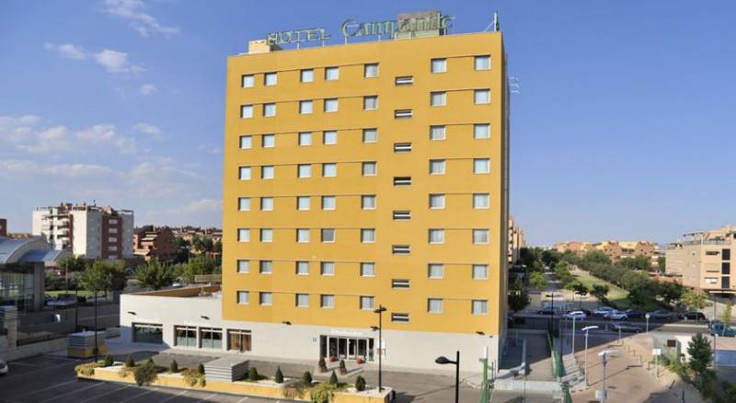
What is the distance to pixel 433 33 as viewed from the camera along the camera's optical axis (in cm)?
4591

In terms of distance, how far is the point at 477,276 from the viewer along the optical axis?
140 ft

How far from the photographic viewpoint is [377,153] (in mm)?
45344

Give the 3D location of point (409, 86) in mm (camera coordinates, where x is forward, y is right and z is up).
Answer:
(44938, 3512, 9686)

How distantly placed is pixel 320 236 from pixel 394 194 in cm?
750

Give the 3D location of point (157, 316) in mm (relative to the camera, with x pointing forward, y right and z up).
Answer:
(51219, -20100, -10952)

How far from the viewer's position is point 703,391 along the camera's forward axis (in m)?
34.5

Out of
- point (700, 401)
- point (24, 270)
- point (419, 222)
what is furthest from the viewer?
point (24, 270)

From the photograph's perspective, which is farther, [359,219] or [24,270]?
[24,270]

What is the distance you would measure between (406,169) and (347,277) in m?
10.4

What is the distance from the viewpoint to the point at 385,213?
44.9m

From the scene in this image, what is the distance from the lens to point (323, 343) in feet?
152

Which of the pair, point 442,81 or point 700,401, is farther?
point 442,81

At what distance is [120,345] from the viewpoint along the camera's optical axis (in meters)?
51.6

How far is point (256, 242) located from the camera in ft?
160

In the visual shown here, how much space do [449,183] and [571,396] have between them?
17874 millimetres

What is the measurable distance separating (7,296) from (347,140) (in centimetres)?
5543

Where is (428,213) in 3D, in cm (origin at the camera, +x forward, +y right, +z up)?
(4394, 494, -94)

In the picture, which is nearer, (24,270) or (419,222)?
(419,222)

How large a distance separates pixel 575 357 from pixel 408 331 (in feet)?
58.8

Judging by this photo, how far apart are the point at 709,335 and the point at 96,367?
67.3m

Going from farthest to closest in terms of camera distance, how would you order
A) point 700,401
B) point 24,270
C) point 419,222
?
point 24,270 → point 419,222 → point 700,401

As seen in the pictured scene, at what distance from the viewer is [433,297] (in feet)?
143
